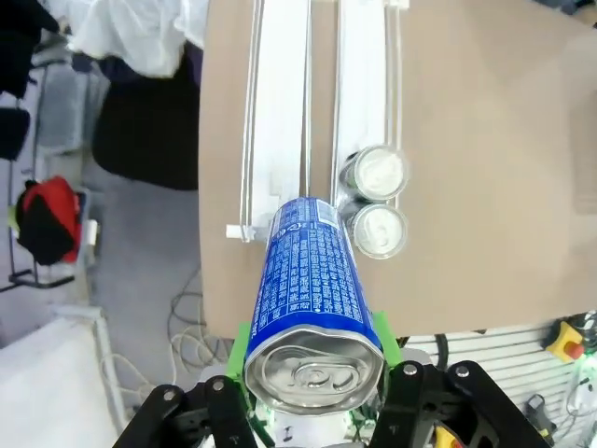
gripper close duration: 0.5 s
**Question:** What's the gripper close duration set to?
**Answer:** 0.5 s

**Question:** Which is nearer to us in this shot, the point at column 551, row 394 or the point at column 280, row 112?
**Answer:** The point at column 280, row 112

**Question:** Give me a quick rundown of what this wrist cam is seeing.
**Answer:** Looking down at a brown tabletop with white and clear rails on it and some round metal-topped containers beside them. The gripper is in the foreground with a blue can. Around the table there's a grey floor with cables, dark and white fabric, and some yellow and red equipment.

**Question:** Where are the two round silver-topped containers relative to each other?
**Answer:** They're right next to each other at the right-hand rail.

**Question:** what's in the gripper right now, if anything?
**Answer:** a blue can with white print

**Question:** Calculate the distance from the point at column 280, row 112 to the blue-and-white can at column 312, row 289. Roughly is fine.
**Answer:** 0.37 m

